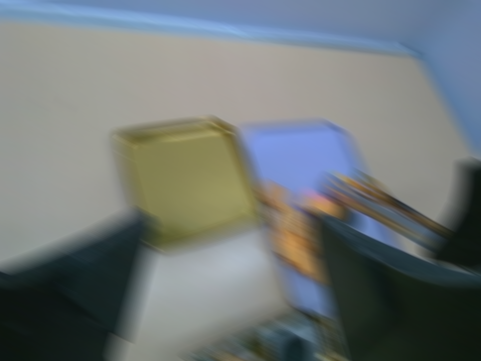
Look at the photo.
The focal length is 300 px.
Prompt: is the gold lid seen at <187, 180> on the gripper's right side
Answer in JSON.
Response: {"value": false}

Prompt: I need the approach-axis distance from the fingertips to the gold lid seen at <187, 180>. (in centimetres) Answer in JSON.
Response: {"value_cm": 19.2}

